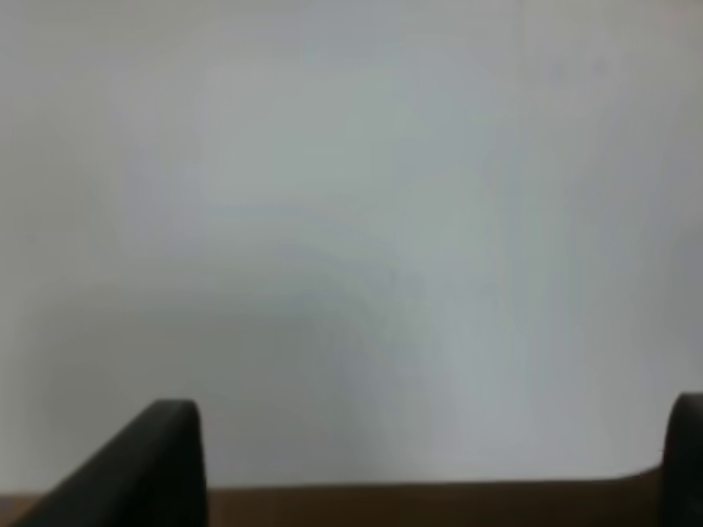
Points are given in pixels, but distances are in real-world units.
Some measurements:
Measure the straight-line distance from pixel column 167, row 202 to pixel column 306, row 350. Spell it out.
seven centimetres
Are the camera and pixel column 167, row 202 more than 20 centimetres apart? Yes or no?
yes
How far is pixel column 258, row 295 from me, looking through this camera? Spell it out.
thirty-two centimetres
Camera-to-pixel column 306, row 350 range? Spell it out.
thirty-two centimetres
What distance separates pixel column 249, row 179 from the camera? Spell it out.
thirty-three centimetres
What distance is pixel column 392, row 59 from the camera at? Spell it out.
thirty-three centimetres
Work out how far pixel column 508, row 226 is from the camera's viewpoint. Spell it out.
thirty-two centimetres
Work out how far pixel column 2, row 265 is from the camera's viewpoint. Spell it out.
thirty-three centimetres
